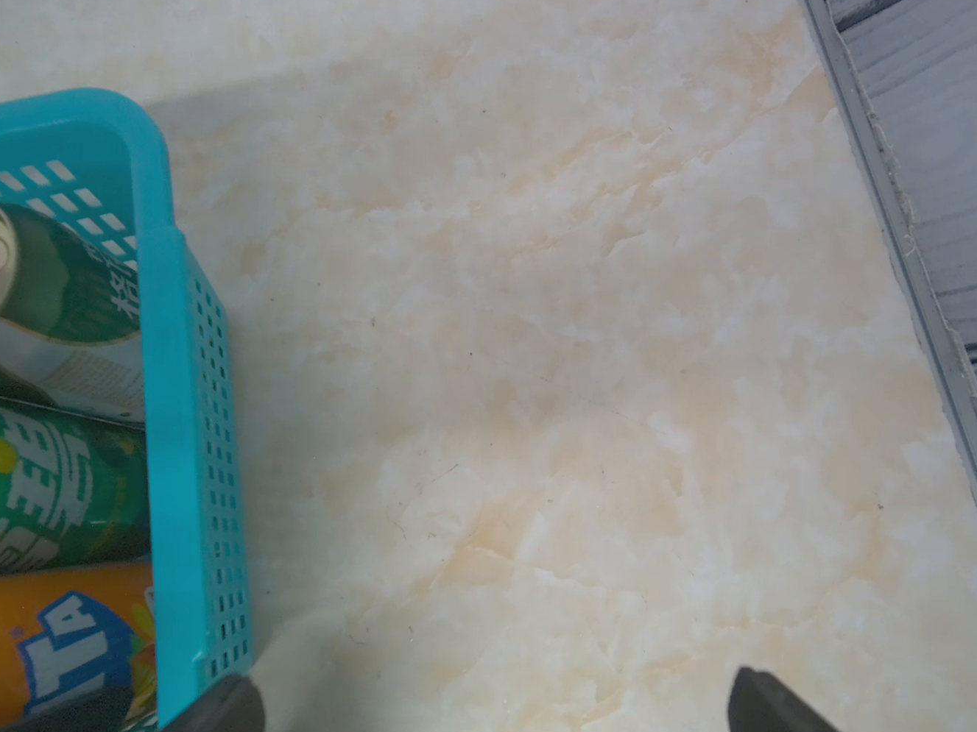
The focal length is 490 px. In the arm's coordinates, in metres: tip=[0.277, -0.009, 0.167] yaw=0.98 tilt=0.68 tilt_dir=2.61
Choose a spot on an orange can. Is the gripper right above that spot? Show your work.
Orange can: at (29, 619)
Where the gripper would land: (514, 578)
Gap right in the picture ≈ -0.156 m
Gap up in the picture ≈ -0.004 m
Picture right, in the arm's axes = (cos(yaw), sin(yaw)) = (cos(0.98), sin(0.98)) = (0.557, 0.830)
Picture up, in the arm's axes = (-sin(yaw), cos(yaw)) = (-0.830, 0.557)
Move = gap right * picture right + gap up * picture up = -0.156 * (0.557, 0.830) + (-0.004) * (-0.830, 0.557) = (-0.084, -0.132) m
Goal = tip + move = (0.277, -0.009) + (-0.084, -0.132) = (0.193, -0.141) m
Distance to move = sqrt((-0.084)^2 + (-0.132)^2) = 0.156 m
Lined up (within 0.02 m)? 0.156 >= 0.02, so no
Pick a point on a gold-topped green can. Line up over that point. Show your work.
Gold-topped green can: at (61, 290)
Where the gripper would land: (514, 578)
Gap right in the picture ≈ -0.156 m
Gap up in the picture ≈ 0.099 m
Picture right, in the arm's axes = (cos(yaw), sin(yaw)) = (cos(0.98), sin(0.98)) = (0.557, 0.830)
Picture up, in the arm's axes = (-sin(yaw), cos(yaw)) = (-0.830, 0.557)
Move = gap right * picture right + gap up * picture up = -0.156 * (0.557, 0.830) + 0.099 * (-0.830, 0.557) = (-0.169, -0.074) m
Goal = tip + move = (0.277, -0.009) + (-0.169, -0.074) = (0.108, -0.083) m
Distance to move = sqrt((-0.169)^2 + (-0.074)^2) = 0.184 m
Already lined up (within 0.02 m)? 0.184 >= 0.02, so no
